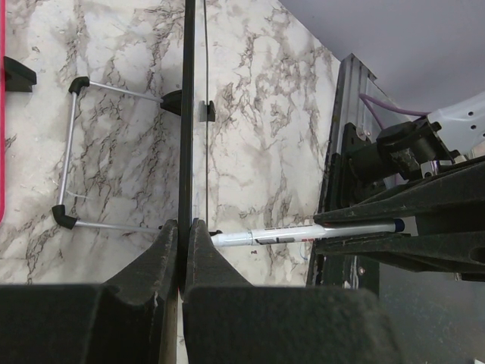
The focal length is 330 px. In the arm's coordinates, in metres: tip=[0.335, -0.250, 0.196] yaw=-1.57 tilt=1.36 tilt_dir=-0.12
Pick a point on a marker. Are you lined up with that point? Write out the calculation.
Marker: pixel (296, 234)
Going straight down, the gripper lands at: (90, 285)
Offset right in the image ≈ 0.081 m
Offset up in the image ≈ 0.012 m
Image right, in the arm's axes = (cos(yaw), sin(yaw)) = (cos(-1.57), sin(-1.57)) = (0.001, -1.000)
Image up, in the arm's axes = (-sin(yaw), cos(yaw)) = (1.000, 0.001)
Move = offset right * image right + offset up * image up = 0.081 * (0.001, -1.000) + 0.012 * (1.000, 0.001) = (0.012, -0.081) m
Target = tip + move = (0.335, -0.250) + (0.012, -0.081) = (0.347, -0.331) m
Length of the move = sqrt(0.012^2 + (-0.081)^2) = 0.082 m
Lined up (within 0.02 m)? 0.082 >= 0.02, so no
